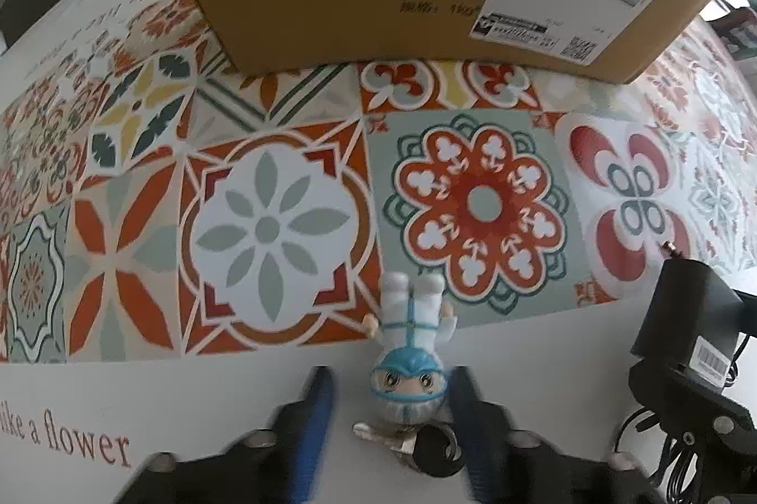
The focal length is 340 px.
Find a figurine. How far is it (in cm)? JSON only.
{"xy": [408, 379], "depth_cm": 10.2}
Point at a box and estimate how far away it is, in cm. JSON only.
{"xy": [399, 6], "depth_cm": 10.6}
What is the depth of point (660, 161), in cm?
14.5
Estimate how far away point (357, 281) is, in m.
0.132
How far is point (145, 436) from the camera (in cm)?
12.0
